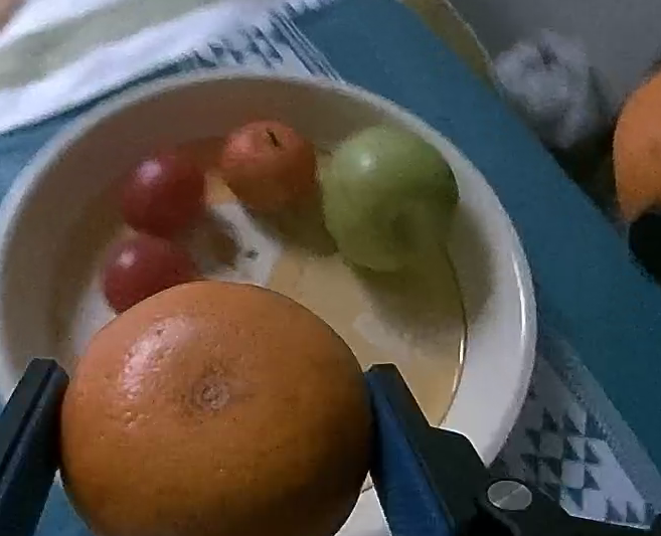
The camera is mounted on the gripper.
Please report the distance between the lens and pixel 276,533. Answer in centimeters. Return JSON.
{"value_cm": 9.1}
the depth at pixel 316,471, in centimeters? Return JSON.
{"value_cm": 9.4}
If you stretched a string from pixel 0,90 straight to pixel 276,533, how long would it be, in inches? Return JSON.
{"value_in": 22.5}
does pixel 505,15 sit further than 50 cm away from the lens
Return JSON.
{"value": true}
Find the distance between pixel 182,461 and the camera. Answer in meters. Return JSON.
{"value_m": 0.087}
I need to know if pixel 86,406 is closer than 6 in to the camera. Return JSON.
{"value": true}
